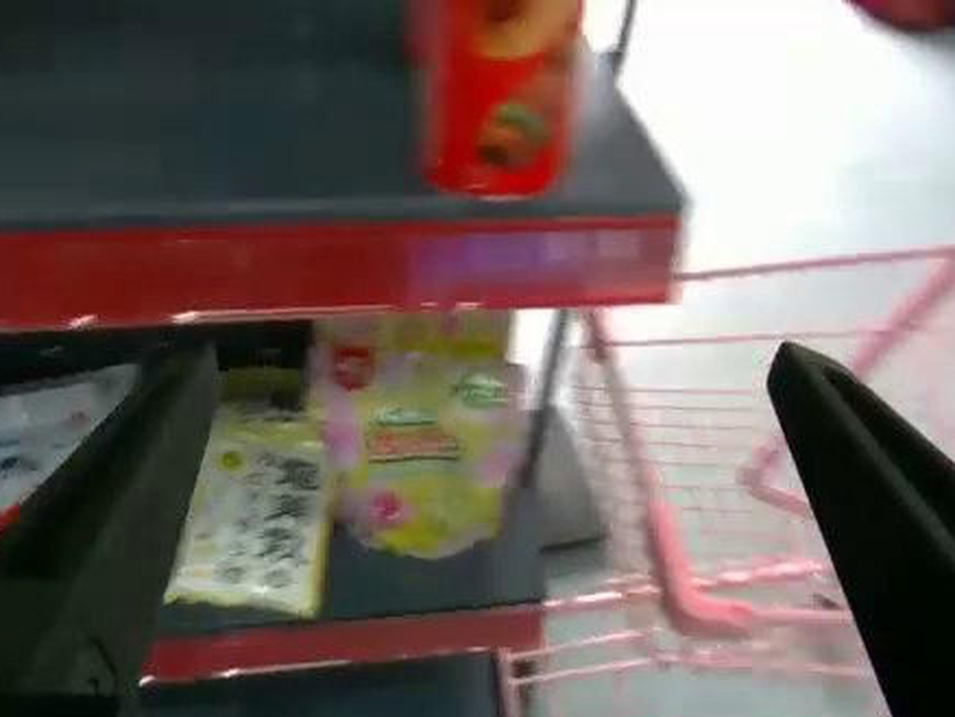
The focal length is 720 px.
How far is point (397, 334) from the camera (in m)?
0.572
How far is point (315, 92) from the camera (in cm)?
37.5
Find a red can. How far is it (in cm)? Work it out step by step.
Pixel: (498, 64)
Edges: (421, 98), (574, 98)
Apparent size = 574 - 421 = 153 px
True size ≈ 6.1 cm
Depth = focal length * true size / apparent size = 720 * 6.1 / 153 = 28.7 cm
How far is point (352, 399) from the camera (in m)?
0.568
